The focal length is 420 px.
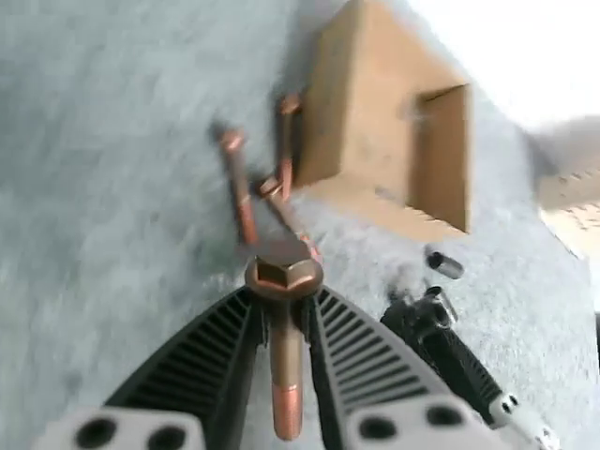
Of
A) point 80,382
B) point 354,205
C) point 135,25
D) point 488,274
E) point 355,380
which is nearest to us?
point 355,380

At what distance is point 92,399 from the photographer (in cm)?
20.1

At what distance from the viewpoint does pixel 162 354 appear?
9.7cm

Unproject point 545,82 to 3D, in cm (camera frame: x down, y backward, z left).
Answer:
(-18.1, -54.3, -31.5)

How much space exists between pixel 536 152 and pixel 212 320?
2.109 feet

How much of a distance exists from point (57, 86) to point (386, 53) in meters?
0.27

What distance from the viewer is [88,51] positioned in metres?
0.23

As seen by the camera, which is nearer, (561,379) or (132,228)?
(132,228)

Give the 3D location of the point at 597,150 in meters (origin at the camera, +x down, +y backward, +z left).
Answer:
(-0.109, -0.630, -0.444)

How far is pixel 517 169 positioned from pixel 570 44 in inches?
6.21

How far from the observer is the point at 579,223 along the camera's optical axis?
0.60 meters

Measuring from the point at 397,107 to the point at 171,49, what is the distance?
0.22m

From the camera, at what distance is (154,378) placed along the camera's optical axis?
0.295ft

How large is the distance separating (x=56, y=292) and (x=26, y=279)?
0.046 feet

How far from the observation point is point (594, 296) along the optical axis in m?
0.64

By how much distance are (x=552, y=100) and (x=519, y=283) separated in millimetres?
257

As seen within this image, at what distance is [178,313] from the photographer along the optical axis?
0.24 meters

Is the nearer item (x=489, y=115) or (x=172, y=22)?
(x=172, y=22)

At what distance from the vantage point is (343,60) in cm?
32.2

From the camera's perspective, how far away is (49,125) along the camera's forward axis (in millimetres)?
214

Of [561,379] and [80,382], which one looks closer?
[80,382]

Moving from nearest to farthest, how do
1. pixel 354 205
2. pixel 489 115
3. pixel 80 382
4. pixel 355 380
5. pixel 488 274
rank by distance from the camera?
pixel 355 380 → pixel 80 382 → pixel 354 205 → pixel 488 274 → pixel 489 115

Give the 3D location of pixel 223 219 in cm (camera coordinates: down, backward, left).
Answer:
(-0.2, -26.7, 4.8)
